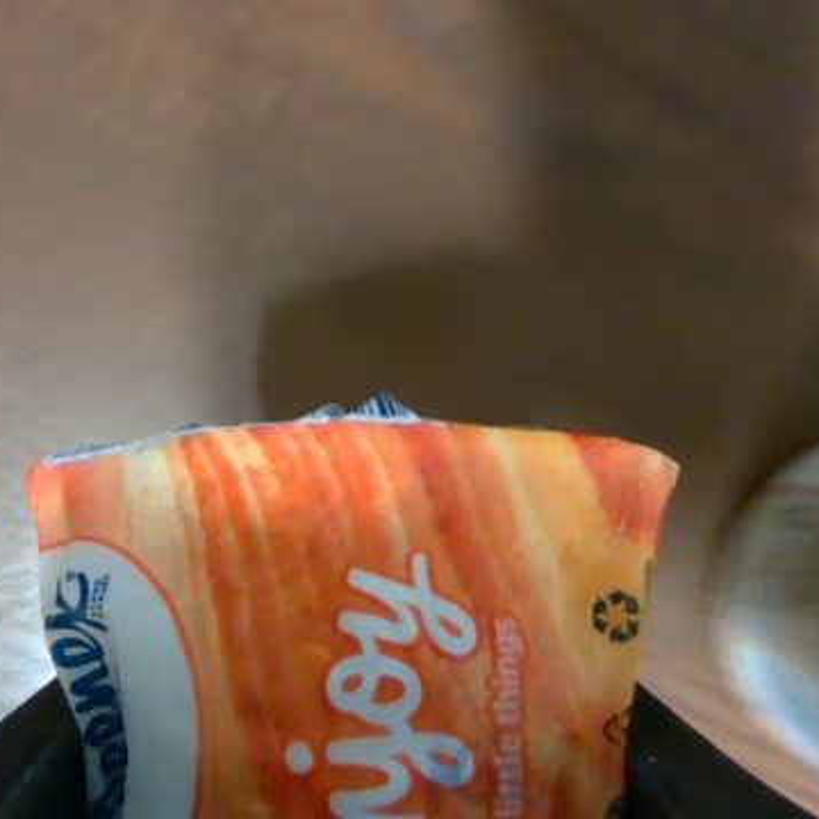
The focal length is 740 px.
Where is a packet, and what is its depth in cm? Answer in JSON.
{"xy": [346, 581], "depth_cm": 6.5}
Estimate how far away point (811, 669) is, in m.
0.112
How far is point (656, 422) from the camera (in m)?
0.141
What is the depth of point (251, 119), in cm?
13.5
